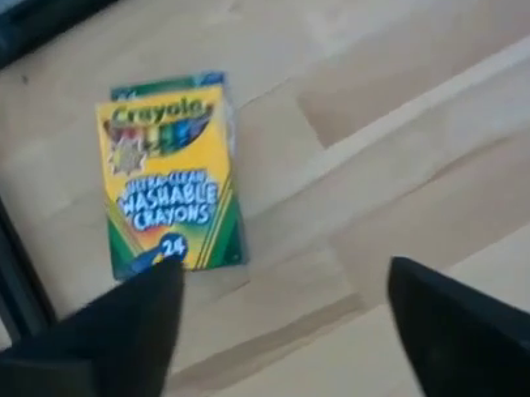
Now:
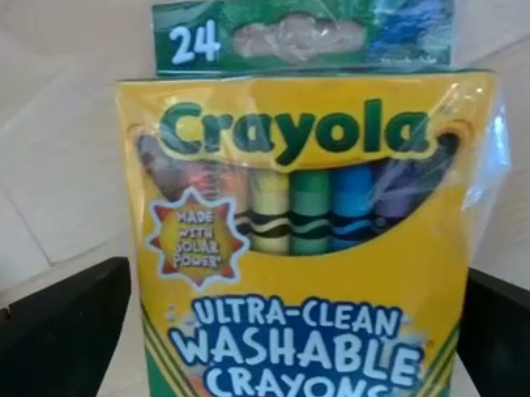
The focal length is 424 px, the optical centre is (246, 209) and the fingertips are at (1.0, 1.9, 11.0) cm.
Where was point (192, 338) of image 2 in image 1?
[127, 201]
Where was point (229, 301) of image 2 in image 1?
[141, 180]
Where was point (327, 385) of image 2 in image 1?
[183, 211]
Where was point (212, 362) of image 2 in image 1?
[135, 211]
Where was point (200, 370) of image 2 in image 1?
[131, 216]
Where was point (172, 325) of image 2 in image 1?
[118, 196]
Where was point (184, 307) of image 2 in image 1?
[123, 187]
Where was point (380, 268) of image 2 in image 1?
[195, 154]
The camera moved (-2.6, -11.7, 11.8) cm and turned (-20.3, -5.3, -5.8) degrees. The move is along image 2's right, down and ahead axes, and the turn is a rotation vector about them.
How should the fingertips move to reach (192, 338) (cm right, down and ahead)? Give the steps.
In image 1: (127, 201)
Lens distortion: small
Without the rotation = (127, 201) rotated by (20.3, 5.3, 5.8) degrees = (171, 34)
Parallax in y = 34 - 338 = -304 px
Pixels from centre = 34 - 209 = -175 px
Depth = (focal length * move down - pixels from centre * move ahead) / parallax = (424 * (-11.7) - (-175) * 11.8) / (-304) = (-4960.8 - (-2065)) / (-304) = -2895.8 / (-304) = 9.5 cm
Right of the camera = (x - centre x) * depth / focal length = (192 - 246) * 9.5 / 424 = -1.2 cm
Down from the camera = (y - centre y) * depth / focal length = (338 - 209) * 9.5 / 424 = 2.9 cm
From the fingertips = (right, down, depth) - fingertips = (-1.2, 2.9, 9.5) - (1.0, 1.9, 11.0) = (-2.2, 1.0, -1.5) cm
Between the fingers? maybe
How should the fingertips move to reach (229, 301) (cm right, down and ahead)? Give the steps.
In image 1: (141, 180)
Lens distortion: small
Without the rotation = (141, 180) rotated by (20.3, 5.3, 5.8) degrees = (186, 11)
Parallax in y = 11 - 301 = -290 px
Pixels from centre = 11 - 209 = -198 px
Depth = (focal length * move down - pixels from centre * move ahead) / parallax = (424 * (-11.7) - (-198) * 11.8) / (-290) = (-4960.8 - (-2336.4)) / (-290) = -2624.4 / (-290) = 9.0 cm
Right of the camera = (x - centre x) * depth / focal length = (229 - 246) * 9.0 / 424 = -0.4 cm
Down from the camera = (y - centre y) * depth / focal length = (301 - 209) * 9.0 / 424 = 2.0 cm
From the fingertips = (right, down, depth) - fingertips = (-0.4, 2.0, 9.0) - (1.0, 1.9, 11.0) = (-1.4, 0.1, -2.0) cm
Between the fingers? yes
